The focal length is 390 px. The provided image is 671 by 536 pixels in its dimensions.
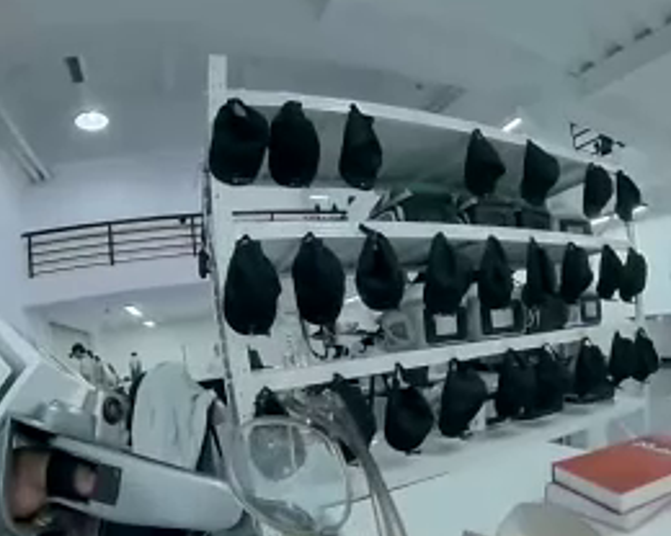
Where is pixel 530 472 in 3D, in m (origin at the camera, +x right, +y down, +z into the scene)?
(0.395, 0.410, 0.654)

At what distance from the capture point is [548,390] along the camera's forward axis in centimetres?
125.2

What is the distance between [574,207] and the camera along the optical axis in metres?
1.948

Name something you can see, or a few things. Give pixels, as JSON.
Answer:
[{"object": "lens", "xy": [285, 470]}]

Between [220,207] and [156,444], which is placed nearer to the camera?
[220,207]

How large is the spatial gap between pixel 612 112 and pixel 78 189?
23.389 ft

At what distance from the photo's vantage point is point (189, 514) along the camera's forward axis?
0.533 ft

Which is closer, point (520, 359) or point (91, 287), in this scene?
point (520, 359)

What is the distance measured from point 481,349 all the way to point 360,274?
50.5 cm

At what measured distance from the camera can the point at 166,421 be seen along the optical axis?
132.2cm

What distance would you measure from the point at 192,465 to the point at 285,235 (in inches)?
32.52

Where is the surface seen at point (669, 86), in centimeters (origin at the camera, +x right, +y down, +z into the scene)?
(258.4, -169.0, 249.8)

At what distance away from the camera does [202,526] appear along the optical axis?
0.535ft

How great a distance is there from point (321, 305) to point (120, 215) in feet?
20.748

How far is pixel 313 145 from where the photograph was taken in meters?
1.182

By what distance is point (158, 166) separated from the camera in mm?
6466

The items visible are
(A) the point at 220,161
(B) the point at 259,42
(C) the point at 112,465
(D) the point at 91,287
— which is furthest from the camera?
(D) the point at 91,287

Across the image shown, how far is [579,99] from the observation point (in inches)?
101.81
